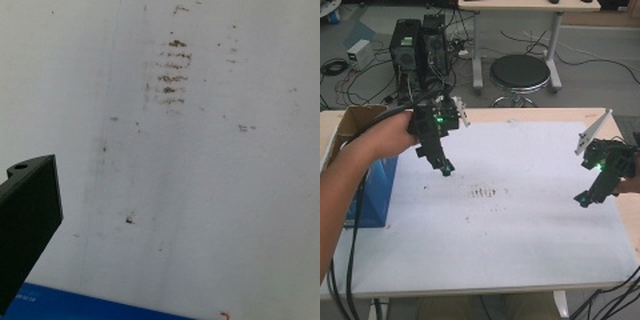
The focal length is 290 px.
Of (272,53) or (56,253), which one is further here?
(56,253)

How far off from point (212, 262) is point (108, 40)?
0.795 ft

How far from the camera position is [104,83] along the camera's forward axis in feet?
0.948

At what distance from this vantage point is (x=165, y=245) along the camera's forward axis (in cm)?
29.0

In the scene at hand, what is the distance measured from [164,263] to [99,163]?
0.394 feet

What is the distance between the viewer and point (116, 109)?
0.948 ft

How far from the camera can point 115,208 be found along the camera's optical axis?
0.962ft

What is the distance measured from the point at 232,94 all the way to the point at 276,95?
41 mm

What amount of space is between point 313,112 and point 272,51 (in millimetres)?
70

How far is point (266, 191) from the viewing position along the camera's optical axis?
0.912 feet

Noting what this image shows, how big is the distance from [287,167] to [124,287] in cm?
20.2

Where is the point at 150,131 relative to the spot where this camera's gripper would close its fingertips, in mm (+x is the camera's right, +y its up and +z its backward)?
(-22, 36, -173)

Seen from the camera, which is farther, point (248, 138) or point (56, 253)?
point (56, 253)

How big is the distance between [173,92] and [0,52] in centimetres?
18.3

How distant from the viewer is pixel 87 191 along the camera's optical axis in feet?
0.969

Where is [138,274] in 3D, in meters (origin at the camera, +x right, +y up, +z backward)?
(-0.022, -0.116, -0.294)

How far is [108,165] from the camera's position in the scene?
0.958 ft

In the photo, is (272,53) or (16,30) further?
(16,30)

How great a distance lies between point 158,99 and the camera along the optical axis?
0.284 m

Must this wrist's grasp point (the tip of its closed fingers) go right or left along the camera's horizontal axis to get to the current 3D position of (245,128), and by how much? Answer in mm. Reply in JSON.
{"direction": "right", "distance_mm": 71}

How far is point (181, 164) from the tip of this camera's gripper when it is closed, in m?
0.172

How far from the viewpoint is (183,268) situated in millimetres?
289

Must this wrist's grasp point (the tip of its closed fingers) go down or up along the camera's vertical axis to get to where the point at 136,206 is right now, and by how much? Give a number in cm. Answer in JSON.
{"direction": "down", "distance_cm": 3.9}

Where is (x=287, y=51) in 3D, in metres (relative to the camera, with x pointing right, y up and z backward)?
(0.120, 0.103, -0.270)

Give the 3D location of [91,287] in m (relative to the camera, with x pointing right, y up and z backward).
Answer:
(-0.071, -0.131, -0.299)
